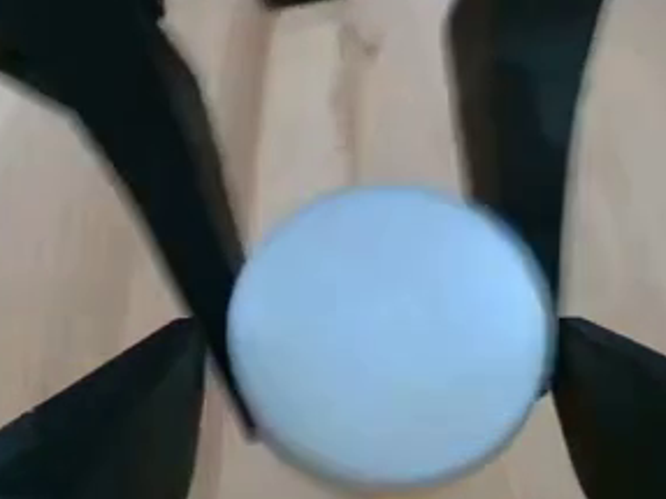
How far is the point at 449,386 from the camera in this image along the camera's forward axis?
10.1cm

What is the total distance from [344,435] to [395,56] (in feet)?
1.045

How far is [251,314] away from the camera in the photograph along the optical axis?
108mm

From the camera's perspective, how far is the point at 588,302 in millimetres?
281

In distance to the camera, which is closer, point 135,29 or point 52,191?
point 135,29

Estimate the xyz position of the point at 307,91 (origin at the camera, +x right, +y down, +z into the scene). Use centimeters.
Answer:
(-1.3, -8.0, 37.8)

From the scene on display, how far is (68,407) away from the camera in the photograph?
75 mm

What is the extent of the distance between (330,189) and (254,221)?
0.037 m

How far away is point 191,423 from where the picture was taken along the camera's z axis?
0.097m

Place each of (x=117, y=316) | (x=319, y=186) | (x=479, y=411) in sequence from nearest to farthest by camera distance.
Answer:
(x=479, y=411) → (x=117, y=316) → (x=319, y=186)

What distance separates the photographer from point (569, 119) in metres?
0.111

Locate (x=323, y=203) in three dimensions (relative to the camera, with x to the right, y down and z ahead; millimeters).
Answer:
(-2, -7, 116)

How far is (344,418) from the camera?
10.1 centimetres

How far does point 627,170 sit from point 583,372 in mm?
250

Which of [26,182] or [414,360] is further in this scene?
[26,182]

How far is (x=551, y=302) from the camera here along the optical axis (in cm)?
11.4

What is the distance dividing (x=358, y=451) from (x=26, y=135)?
1.086ft

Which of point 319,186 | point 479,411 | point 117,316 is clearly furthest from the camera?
point 319,186

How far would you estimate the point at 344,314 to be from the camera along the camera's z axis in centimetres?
10.7

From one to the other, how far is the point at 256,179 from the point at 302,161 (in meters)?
0.023

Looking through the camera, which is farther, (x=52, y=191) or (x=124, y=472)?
(x=52, y=191)

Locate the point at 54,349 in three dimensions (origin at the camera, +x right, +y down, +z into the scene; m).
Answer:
(-0.108, 0.038, 0.287)
